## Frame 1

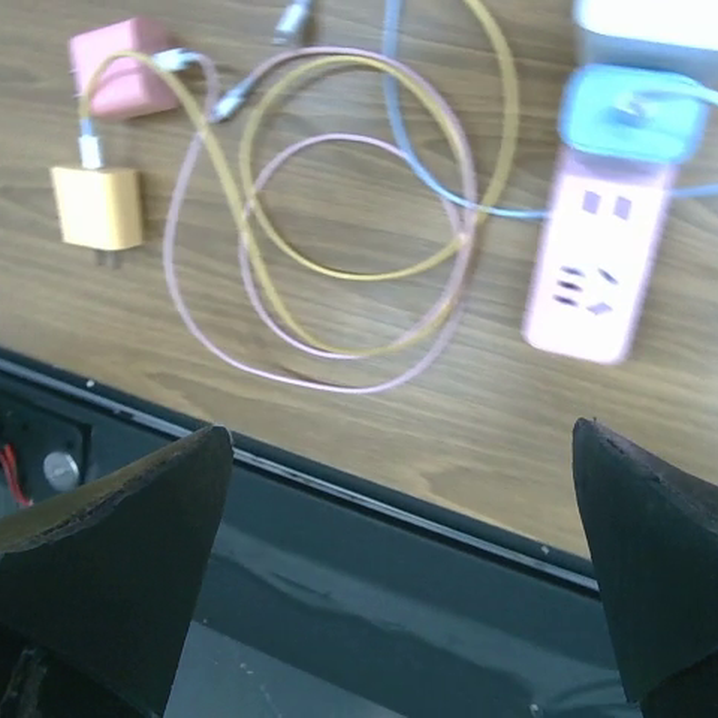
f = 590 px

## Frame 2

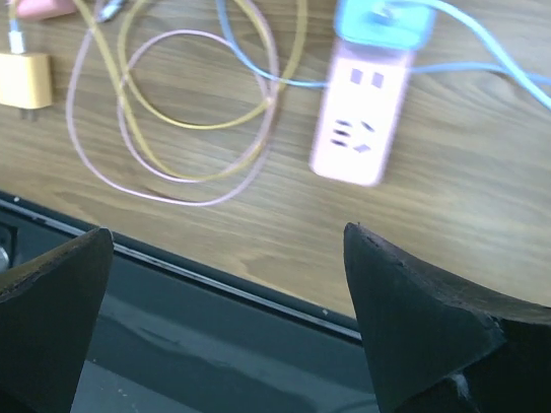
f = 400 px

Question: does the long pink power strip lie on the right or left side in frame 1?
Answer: right

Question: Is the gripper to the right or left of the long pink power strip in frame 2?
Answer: left

